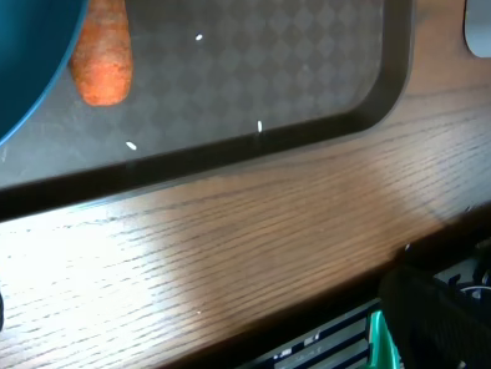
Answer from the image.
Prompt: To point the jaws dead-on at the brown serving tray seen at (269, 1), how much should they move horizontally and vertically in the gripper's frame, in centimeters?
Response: Slide 4.7 cm to the right and 4.4 cm up.

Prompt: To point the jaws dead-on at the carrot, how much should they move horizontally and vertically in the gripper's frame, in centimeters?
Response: Slide 3.8 cm to the left and 2.7 cm up.

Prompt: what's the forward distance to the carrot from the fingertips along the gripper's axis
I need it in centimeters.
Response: 10.4 cm more.

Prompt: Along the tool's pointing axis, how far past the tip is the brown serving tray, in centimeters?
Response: Approx. 17.8 cm.

